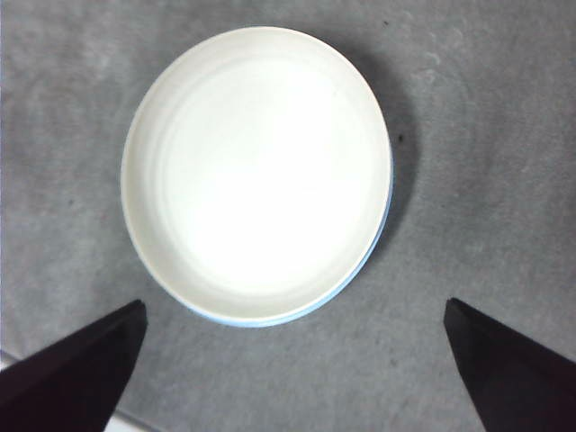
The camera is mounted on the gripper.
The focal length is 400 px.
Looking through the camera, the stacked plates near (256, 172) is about 30.9 centimeters away.
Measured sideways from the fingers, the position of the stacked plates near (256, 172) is 3.0 centimeters to the left.
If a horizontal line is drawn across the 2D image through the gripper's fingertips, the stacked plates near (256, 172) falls above it.
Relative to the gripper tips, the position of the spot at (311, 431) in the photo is lower.
